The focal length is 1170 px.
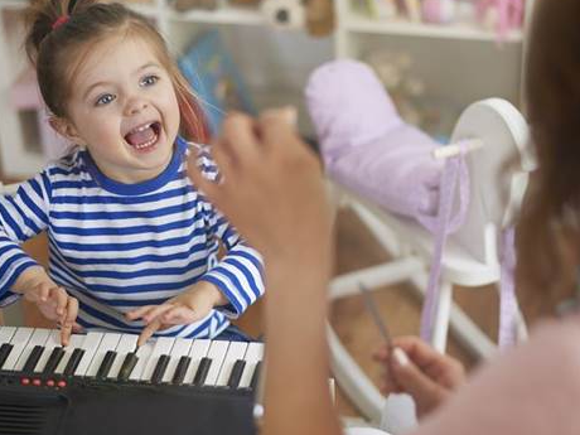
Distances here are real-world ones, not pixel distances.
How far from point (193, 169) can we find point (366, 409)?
1.39 m

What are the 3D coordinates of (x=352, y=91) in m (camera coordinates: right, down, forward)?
(0.12, -0.24, 2.22)

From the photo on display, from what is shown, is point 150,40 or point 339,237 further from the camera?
point 339,237

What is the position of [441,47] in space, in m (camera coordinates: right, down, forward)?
(0.39, -0.43, 3.00)

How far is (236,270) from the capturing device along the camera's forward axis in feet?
4.76

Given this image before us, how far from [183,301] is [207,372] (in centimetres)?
17

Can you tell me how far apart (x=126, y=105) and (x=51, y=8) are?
6.7 inches

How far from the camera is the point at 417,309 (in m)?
2.48

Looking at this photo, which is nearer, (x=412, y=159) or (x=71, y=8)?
(x=71, y=8)

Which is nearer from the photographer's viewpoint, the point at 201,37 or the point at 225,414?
the point at 225,414

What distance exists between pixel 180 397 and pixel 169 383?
0.03m

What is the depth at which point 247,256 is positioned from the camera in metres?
1.48

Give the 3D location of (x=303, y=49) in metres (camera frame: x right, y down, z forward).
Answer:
(0.03, -0.44, 3.10)

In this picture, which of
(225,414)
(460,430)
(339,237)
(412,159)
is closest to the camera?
(460,430)

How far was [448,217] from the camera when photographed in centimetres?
186

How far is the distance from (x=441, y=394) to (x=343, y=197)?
183cm

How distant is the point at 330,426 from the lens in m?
0.81

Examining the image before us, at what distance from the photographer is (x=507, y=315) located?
1769mm

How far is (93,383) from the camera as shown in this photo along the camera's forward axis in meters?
1.23

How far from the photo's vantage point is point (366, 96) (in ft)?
7.28

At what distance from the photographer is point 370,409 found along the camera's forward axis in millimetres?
2152

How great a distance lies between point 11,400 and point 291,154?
0.57m

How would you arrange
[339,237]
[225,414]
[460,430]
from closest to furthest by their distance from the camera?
[460,430] < [225,414] < [339,237]
